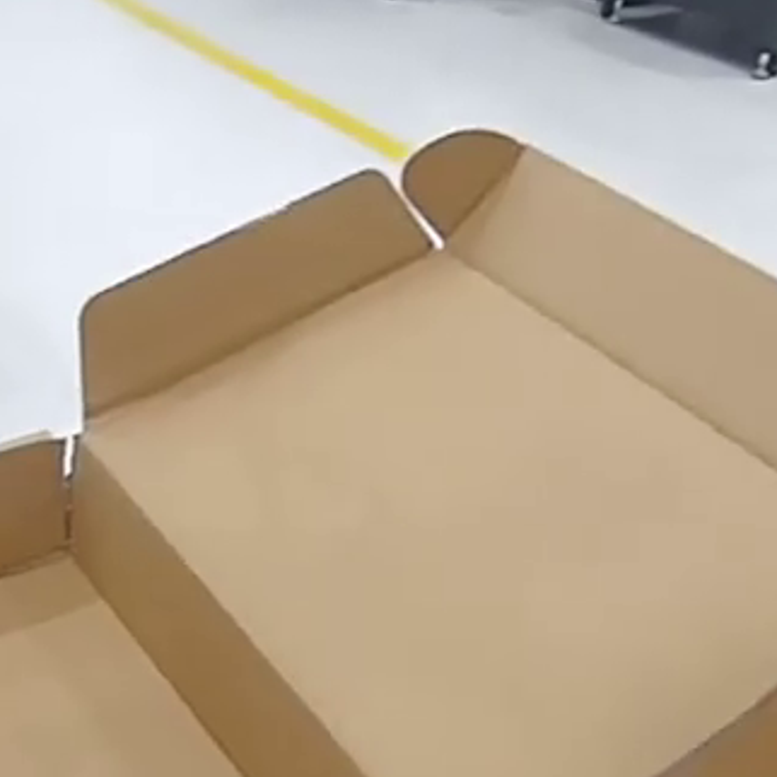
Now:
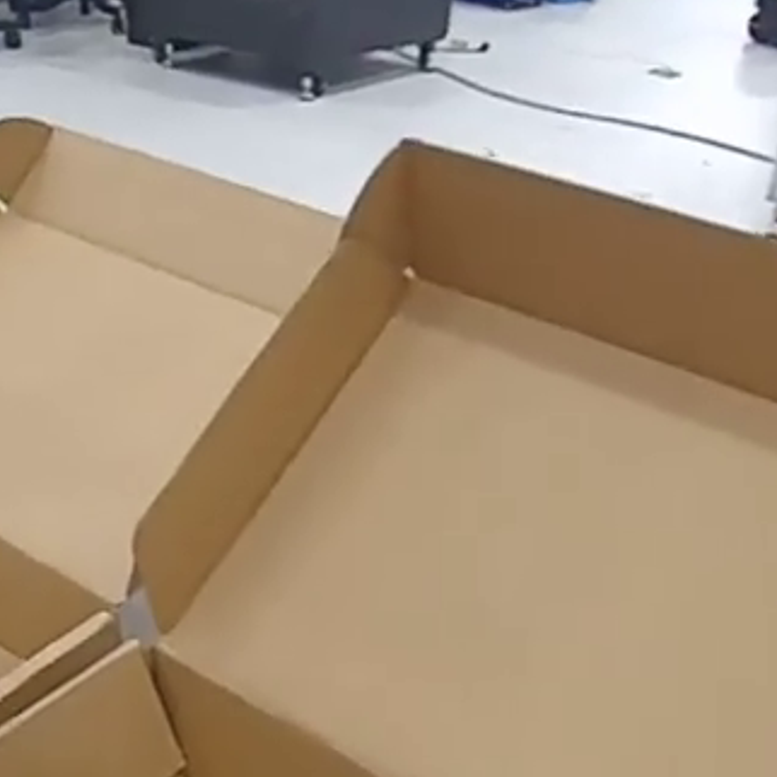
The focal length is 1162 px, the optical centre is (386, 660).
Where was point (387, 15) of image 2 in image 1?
out of view
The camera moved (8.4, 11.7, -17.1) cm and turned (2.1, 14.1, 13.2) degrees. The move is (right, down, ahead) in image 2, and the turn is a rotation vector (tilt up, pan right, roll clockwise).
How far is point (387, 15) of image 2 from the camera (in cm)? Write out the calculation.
In image 1: out of view, so can't triangulate
Estimated depth ≈ 359.5 cm
